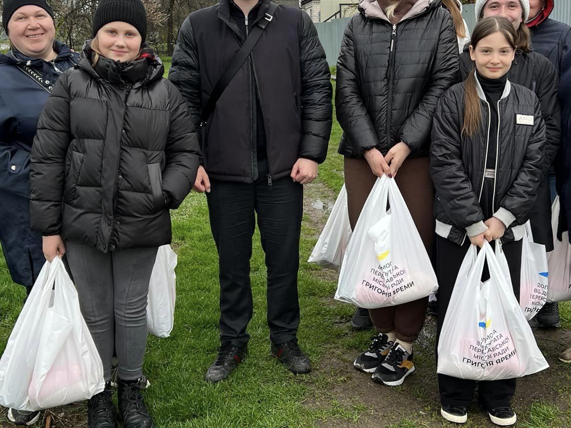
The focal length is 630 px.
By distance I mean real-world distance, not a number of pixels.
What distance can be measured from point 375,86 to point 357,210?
69 cm

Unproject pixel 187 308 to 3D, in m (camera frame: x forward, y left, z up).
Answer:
(4.45, 0.67, -0.64)

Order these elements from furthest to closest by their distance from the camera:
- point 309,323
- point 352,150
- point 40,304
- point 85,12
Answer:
1. point 85,12
2. point 309,323
3. point 352,150
4. point 40,304

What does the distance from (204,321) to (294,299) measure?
0.87 m

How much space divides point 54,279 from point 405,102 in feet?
5.94

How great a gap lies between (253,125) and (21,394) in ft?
5.30

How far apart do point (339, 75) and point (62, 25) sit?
21172 mm

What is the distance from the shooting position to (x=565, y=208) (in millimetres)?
3213

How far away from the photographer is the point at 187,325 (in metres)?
4.18

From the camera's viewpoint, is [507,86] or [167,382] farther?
[167,382]

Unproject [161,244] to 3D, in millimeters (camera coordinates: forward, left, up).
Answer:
(2821, 545, -128)

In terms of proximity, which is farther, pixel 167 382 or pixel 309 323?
pixel 309 323

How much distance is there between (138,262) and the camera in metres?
2.92

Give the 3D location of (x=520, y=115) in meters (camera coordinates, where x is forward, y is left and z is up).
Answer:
(2.82, -1.06, 0.45)

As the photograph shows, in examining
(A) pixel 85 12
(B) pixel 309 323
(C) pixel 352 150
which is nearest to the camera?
(C) pixel 352 150

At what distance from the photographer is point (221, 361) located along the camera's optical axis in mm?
3565

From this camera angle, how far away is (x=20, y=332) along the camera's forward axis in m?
2.69

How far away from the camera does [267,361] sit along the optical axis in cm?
368

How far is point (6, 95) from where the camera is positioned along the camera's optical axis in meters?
2.85

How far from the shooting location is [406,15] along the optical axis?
3.08m

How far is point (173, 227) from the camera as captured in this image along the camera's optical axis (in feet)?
21.0

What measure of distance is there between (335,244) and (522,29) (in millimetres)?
1610

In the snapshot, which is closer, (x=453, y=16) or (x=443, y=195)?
(x=443, y=195)
